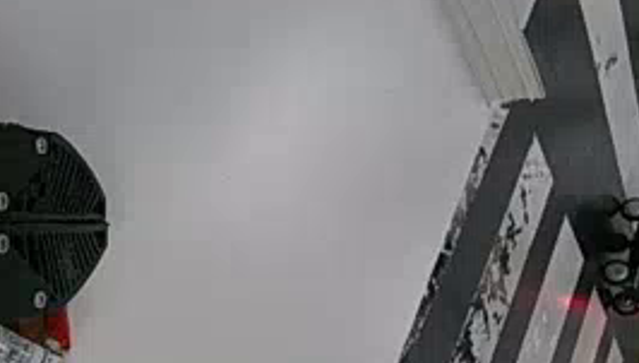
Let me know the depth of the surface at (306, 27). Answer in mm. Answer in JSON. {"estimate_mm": 308}
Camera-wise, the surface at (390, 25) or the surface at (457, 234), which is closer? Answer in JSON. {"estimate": "surface at (390, 25)"}
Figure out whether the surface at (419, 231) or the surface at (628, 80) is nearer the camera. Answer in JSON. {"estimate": "surface at (419, 231)"}
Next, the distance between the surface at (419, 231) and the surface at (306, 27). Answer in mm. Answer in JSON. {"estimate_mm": 185}
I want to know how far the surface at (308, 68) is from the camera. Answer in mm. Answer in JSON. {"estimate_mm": 312}
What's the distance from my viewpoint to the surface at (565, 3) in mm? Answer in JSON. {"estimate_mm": 2814}
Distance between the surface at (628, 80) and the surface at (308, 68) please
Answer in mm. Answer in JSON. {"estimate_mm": 4189}
